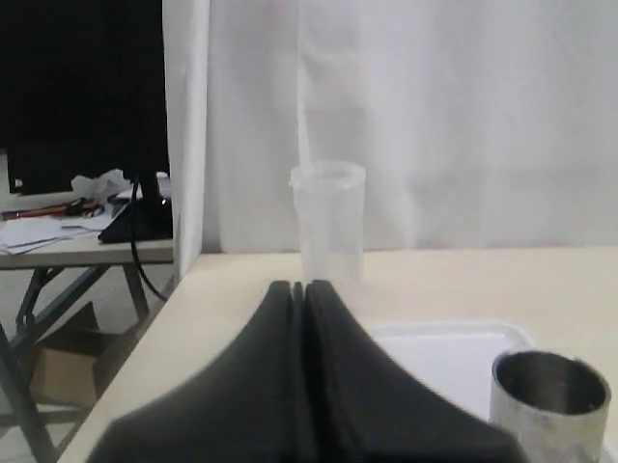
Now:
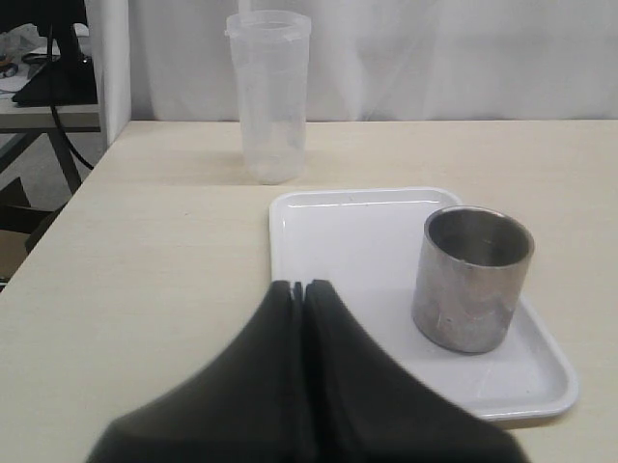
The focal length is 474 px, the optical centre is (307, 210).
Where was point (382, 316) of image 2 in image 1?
out of view
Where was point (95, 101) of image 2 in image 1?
[170, 237]
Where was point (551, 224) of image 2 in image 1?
out of view
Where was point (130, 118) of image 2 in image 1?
[201, 252]
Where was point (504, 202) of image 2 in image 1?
[575, 335]
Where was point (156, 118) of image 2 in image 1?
[224, 251]
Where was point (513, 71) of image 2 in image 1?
[566, 199]
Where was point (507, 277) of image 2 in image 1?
[585, 426]
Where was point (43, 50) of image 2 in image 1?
[128, 194]
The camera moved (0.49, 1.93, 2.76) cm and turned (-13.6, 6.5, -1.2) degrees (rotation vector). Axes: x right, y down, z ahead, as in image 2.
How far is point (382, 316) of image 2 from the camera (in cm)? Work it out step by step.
Match in image 1: out of view, so can't triangulate
Depth by eye ≈ 37.0 cm
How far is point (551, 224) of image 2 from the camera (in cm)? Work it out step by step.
Match in image 1: out of view, so can't triangulate
Depth by eye ≈ 47.4 cm
